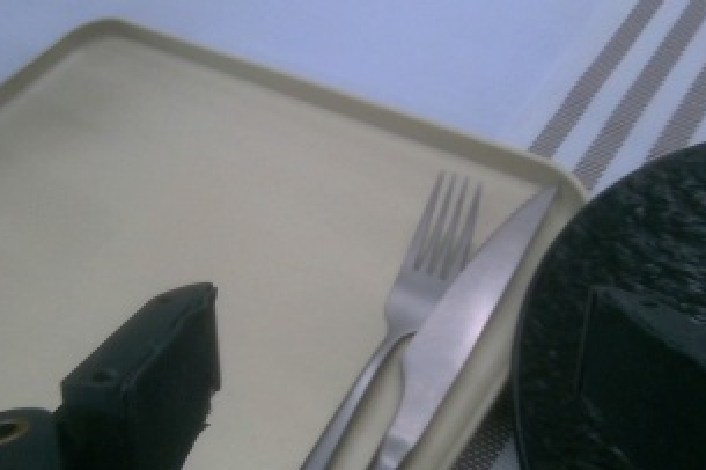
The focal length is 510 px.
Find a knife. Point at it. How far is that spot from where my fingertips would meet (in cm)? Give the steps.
Where the fingertips would meet: pixel (390, 307), depth ~ 11.2 cm
Knife: pixel (443, 346), depth ~ 18.4 cm
Ahead = object depth - fingertip depth = 18.4 - 11.2 = 7.2 cm
Right of the fingertips ~ 2.5 cm
Down from the fingertips ~ 1.8 cm
Straight-line distance = sqrt(ahead**2 + right**2 + down**2) = sqrt(7.2**2 + 2.5**2 + 1.8**2) = 7.8 cm
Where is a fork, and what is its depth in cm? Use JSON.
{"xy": [438, 251], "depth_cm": 21.1}
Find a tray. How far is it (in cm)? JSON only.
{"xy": [156, 167], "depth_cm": 27.8}
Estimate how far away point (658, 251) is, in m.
0.17
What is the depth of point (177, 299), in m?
0.09
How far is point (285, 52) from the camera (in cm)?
31.6
